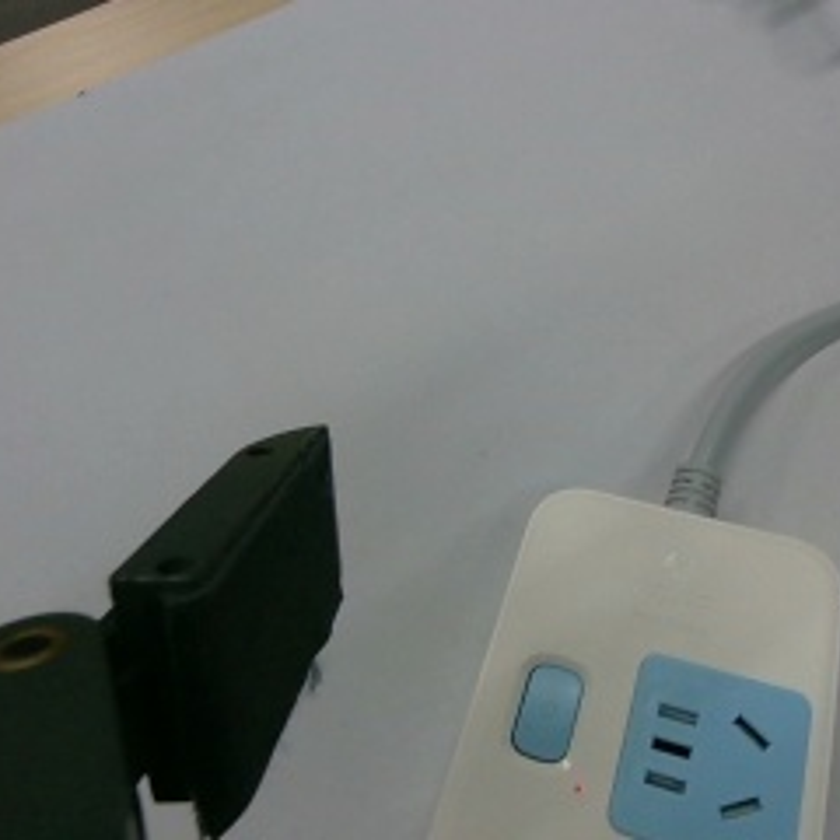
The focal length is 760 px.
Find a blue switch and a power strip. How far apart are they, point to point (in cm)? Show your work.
Blue switch: at (554, 687), depth ≈ 15.4 cm
Power strip: at (652, 722), depth ≈ 15.0 cm
Difference across the image ≈ 2.0 cm
Depth difference = 15.4 - 15.0 = 0.4 cm
Total distance = sqrt(difference across the image^2 + depth difference^2) = sqrt(2.0^2 + 0.4^2) = 2.0 cm
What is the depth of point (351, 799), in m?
0.172
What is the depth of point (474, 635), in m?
0.190
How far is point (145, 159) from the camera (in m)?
0.284
